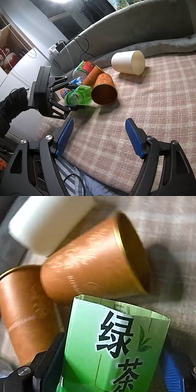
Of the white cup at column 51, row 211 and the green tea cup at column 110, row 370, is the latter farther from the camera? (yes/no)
No

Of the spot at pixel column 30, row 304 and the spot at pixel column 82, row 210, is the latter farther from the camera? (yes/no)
Yes

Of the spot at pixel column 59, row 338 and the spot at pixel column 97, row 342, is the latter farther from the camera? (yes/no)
No

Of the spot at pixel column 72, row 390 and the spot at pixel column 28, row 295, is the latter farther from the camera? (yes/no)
Yes

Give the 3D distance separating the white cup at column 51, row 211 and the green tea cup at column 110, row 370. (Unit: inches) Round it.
7 inches

